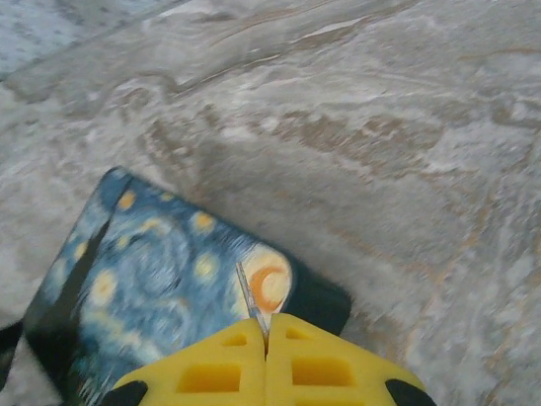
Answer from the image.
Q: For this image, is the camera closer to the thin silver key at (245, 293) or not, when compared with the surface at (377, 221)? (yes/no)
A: Yes
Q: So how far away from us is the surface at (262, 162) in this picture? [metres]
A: Somewhere near 0.298m.
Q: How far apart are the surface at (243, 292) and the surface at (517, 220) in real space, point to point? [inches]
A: roughly 5.7in
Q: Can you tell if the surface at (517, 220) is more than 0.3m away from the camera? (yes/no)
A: No
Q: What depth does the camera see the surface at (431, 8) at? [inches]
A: It's about 10.7in away.
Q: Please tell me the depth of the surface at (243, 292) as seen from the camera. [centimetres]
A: It's roughly 17.4cm from the lens.
